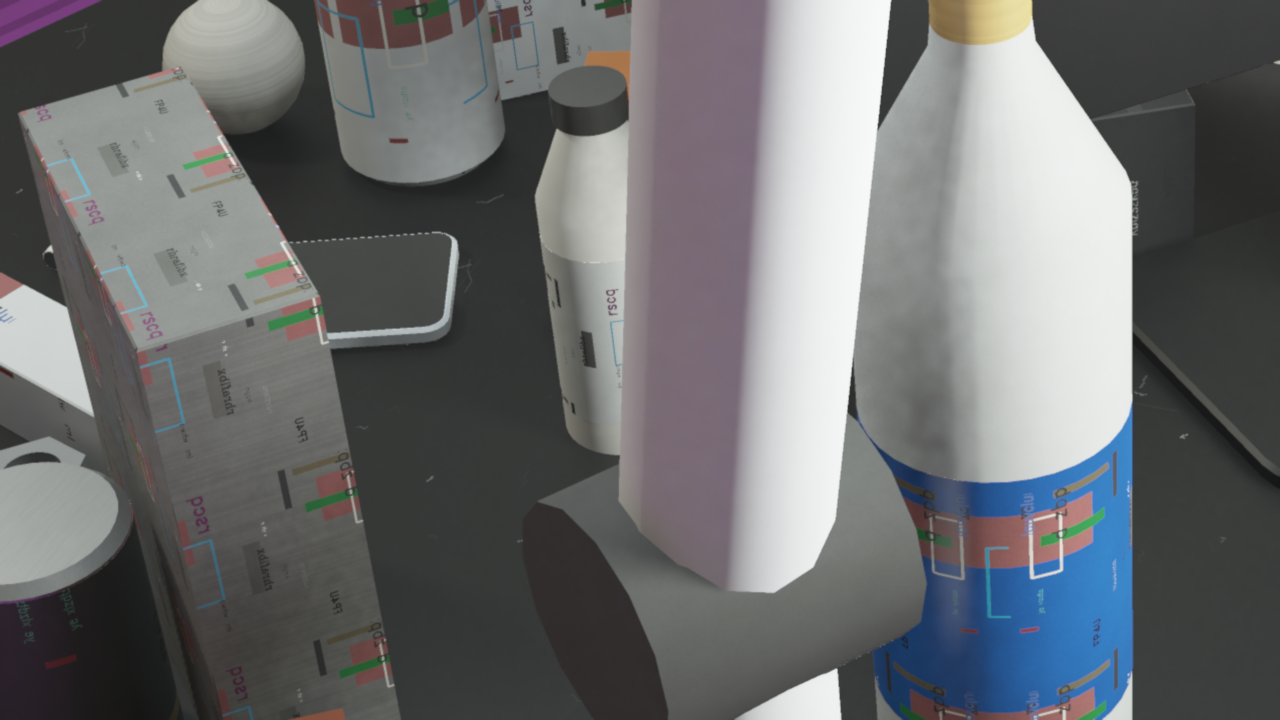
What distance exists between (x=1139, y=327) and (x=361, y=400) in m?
0.322

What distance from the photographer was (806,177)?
29.53 inches

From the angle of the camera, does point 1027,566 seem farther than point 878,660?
No

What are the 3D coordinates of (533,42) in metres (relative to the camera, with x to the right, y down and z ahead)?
(-0.050, -0.150, 1.455)

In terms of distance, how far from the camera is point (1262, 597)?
3.726ft

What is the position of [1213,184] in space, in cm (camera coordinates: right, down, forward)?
(25.2, -7.7, 135.6)

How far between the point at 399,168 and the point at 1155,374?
365 millimetres

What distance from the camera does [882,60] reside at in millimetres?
749

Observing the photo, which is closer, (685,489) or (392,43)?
(685,489)

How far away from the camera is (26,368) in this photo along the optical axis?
1261 millimetres

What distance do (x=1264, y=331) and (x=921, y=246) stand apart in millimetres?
372

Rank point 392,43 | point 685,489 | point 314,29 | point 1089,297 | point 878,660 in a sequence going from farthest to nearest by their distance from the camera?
point 314,29, point 392,43, point 878,660, point 1089,297, point 685,489

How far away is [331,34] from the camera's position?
1.378 metres

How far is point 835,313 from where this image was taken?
0.797 meters

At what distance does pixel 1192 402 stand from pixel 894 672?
251 millimetres

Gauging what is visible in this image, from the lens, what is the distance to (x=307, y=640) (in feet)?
3.433

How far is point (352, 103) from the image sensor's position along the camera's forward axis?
1393 millimetres
